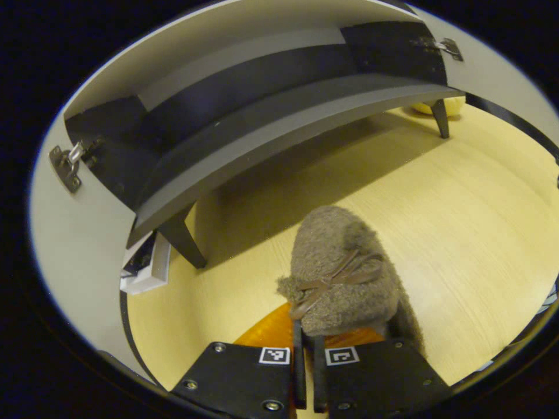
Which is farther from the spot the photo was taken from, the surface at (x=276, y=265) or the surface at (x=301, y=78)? the surface at (x=301, y=78)
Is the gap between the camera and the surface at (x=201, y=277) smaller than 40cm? yes
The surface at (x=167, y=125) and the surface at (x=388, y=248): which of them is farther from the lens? the surface at (x=167, y=125)
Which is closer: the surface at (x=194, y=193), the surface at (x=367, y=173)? the surface at (x=194, y=193)
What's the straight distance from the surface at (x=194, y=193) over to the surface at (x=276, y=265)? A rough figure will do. 14cm
